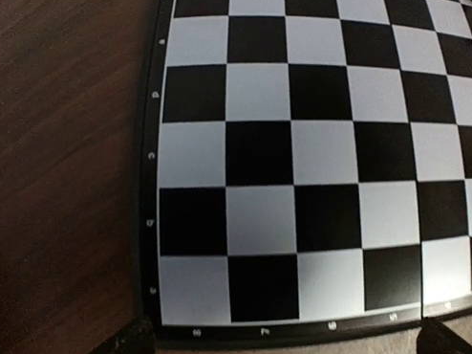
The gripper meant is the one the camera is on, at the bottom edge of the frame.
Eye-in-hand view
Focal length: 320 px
Laterally, the board at (331, 177) lies away from the gripper tips by 2.0 centimeters to the right.
The gripper, to aim squarely at the board at (331, 177), must move in the image up.
The gripper's remaining advance to be level with the board at (331, 177) is 7.4 centimeters.
